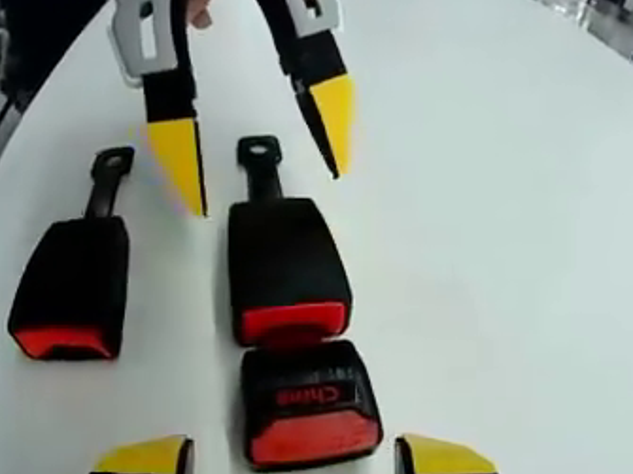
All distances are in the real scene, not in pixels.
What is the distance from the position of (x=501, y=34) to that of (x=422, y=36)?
0.21 metres

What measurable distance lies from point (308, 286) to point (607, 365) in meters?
0.20

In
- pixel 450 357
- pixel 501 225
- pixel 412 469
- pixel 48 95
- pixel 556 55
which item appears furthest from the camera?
pixel 556 55

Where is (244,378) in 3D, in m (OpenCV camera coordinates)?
(-0.028, 0.055, 0.148)

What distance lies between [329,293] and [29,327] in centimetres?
13.2

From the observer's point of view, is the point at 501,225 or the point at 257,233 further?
the point at 501,225

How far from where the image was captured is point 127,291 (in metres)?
0.18

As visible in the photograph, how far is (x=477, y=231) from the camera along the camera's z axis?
25.2 centimetres

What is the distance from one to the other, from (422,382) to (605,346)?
13.9cm

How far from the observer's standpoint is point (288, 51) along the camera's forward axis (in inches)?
6.95

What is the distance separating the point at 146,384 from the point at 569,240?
29.6 centimetres

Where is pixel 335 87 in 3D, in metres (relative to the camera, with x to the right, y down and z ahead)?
(0.010, -0.072, 0.185)

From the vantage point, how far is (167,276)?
0.651 ft

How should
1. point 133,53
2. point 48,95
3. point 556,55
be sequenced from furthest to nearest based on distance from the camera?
point 556,55, point 48,95, point 133,53

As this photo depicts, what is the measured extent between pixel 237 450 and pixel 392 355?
0.276 feet

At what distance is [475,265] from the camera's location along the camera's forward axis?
0.756ft

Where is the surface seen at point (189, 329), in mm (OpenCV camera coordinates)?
(-60, 43, 179)

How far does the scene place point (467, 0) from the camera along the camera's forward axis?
70.8 centimetres

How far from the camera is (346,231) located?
0.774ft

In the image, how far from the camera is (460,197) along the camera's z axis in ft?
0.89

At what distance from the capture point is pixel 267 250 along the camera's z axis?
17.7 centimetres

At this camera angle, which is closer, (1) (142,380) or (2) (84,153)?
(1) (142,380)
